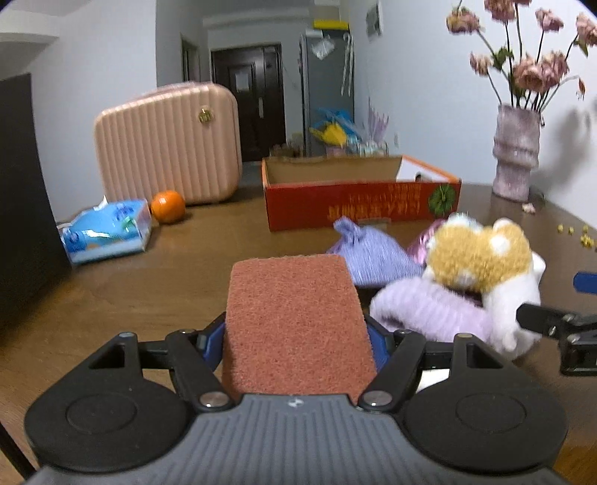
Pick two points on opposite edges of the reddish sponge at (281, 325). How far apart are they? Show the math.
Actual size ~ 6.6 cm
Edges: (226, 324), (366, 329)
Size in pixels = sqrt((366 - 226)**2 + (329 - 324)**2) = 140 px
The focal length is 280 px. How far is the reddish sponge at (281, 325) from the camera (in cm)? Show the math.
Depth = focal length * actual size / size in pixels = 280 * 6.6 / 140 = 13.2 cm
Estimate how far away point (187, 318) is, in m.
0.246
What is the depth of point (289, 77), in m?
3.956
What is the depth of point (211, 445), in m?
0.043
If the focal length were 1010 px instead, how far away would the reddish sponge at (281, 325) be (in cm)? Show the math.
Depth = focal length * actual size / size in pixels = 1010 * 6.6 / 140 = 47.6 cm
